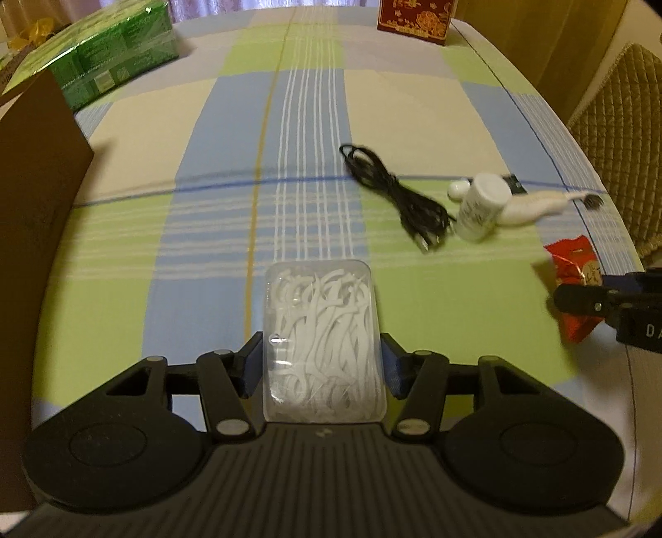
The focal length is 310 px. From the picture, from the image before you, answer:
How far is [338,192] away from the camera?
0.22 meters

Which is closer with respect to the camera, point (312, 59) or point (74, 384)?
point (74, 384)

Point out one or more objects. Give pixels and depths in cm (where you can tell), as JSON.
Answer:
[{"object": "green wrapped pack", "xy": [111, 57], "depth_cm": 25.6}, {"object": "brown cardboard box", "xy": [37, 232]}, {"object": "quilted chair", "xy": [620, 135]}, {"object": "white pill bottle", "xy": [481, 206], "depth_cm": 16.8}, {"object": "red gift box", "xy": [413, 19], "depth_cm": 33.1}, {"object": "coiled black cable", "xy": [397, 194]}]

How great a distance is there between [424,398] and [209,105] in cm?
31.4

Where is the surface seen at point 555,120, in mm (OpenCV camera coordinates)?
(308, -194, 293)

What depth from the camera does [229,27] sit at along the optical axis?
0.38 m

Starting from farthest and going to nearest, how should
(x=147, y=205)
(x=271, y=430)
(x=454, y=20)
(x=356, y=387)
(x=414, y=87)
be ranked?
(x=454, y=20)
(x=414, y=87)
(x=147, y=205)
(x=356, y=387)
(x=271, y=430)

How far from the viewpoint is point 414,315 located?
0.18m

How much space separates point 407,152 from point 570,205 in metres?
0.17

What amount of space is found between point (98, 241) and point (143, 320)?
0.289ft

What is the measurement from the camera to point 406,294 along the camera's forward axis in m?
0.18

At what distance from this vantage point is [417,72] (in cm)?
30.8

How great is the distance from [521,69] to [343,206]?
721mm

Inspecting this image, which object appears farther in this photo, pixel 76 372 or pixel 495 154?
pixel 495 154

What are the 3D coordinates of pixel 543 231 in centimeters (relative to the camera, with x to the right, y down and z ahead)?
(18.2, -2.8, 21.1)

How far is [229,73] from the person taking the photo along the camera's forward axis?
29.9cm

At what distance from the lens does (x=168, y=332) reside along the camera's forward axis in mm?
169

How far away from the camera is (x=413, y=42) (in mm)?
353
